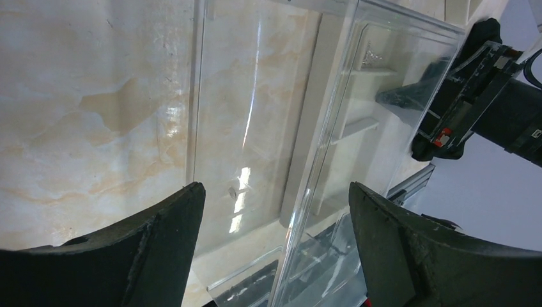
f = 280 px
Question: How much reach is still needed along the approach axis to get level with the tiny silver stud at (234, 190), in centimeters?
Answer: 5.8

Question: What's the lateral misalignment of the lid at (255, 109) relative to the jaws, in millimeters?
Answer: left: 16

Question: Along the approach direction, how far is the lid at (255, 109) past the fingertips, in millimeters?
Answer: 95

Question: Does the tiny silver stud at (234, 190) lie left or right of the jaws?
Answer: left

